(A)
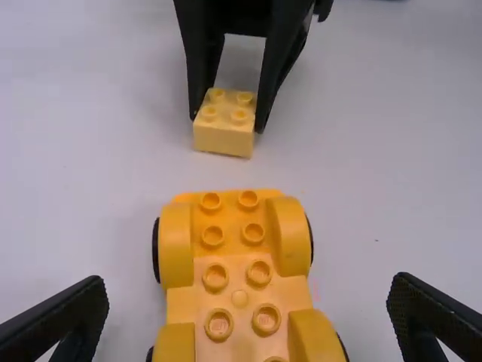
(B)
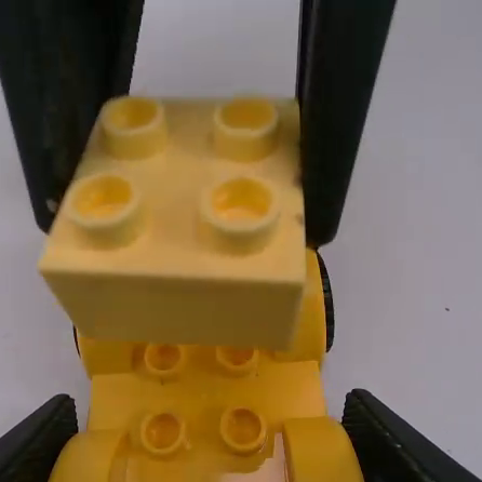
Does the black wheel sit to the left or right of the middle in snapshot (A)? left
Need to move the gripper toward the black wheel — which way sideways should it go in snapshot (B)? right
